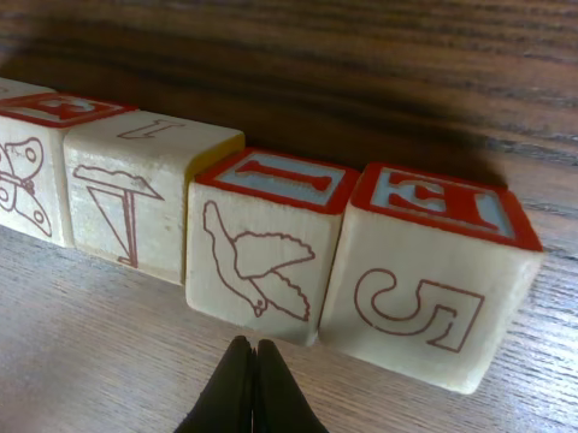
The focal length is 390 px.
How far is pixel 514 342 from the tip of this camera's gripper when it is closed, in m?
0.063

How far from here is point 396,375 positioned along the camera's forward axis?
113mm

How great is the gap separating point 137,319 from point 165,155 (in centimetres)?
8.7

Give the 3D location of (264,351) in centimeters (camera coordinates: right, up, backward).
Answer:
(-0.5, -2.9, -8.3)

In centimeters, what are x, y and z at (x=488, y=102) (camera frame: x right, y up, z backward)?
(3.9, 2.2, -8.1)

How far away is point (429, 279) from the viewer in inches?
2.58

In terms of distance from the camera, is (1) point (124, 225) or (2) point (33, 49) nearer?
(1) point (124, 225)

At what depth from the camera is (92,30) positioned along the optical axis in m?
0.100

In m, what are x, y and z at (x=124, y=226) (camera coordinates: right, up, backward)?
(-0.036, -0.002, -0.081)

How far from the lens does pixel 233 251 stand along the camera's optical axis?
75mm

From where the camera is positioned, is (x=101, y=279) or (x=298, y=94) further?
(x=101, y=279)

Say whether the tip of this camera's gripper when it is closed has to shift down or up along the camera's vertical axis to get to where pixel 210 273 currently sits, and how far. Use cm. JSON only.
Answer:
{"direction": "up", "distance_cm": 2.3}

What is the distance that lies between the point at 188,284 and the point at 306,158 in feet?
0.135

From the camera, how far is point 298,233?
2.74 inches

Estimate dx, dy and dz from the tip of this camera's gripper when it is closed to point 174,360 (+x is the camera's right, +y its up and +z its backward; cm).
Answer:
(-3.3, -1.9, -4.7)

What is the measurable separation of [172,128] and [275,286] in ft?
0.146

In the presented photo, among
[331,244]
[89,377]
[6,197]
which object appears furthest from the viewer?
[89,377]

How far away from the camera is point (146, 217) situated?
78mm

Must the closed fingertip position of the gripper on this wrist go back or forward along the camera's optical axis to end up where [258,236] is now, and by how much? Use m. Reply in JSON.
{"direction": "back", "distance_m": 0.022}

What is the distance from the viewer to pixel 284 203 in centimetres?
6.9

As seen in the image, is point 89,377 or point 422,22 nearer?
point 422,22

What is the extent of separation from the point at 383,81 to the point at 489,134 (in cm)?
2.4

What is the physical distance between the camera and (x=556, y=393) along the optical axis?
0.330 feet

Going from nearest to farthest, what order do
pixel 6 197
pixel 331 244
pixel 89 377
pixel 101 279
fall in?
pixel 331 244, pixel 6 197, pixel 101 279, pixel 89 377

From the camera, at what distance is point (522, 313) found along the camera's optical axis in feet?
0.312

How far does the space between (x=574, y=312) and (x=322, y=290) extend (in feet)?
0.196

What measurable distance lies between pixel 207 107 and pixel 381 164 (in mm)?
45
